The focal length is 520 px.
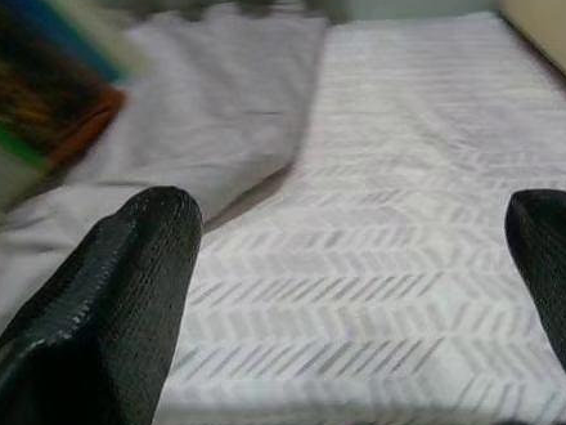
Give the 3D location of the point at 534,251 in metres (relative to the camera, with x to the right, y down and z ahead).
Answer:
(0.045, 0.007, 0.090)

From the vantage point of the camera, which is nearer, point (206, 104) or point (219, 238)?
point (219, 238)

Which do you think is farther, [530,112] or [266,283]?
[530,112]

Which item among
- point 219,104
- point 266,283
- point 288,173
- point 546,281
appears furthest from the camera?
point 219,104

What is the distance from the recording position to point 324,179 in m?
0.655

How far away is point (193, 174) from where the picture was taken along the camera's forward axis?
589mm

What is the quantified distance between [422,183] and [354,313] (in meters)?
0.222

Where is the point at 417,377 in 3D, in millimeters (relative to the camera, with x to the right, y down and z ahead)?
(111, 136, 433)

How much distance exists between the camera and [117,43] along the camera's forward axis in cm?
35.6

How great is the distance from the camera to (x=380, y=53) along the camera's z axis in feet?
3.222

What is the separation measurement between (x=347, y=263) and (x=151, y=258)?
1.511 feet

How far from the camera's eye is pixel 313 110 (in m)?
0.817

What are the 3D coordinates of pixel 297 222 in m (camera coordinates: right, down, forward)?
(0.018, 0.011, 0.589)

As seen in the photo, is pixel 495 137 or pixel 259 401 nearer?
pixel 259 401

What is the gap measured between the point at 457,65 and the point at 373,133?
0.293 meters

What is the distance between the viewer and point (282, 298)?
502 millimetres

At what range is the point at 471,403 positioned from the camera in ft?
1.375

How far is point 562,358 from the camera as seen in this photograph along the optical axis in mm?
85

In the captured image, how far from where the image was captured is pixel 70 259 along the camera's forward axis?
0.074 meters

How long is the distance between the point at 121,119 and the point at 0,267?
1.137ft

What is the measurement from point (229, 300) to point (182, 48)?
2.162 feet

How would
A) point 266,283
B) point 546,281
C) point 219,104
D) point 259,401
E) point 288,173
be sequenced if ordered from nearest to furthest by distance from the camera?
point 546,281, point 259,401, point 266,283, point 288,173, point 219,104

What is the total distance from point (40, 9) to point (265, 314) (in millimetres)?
306
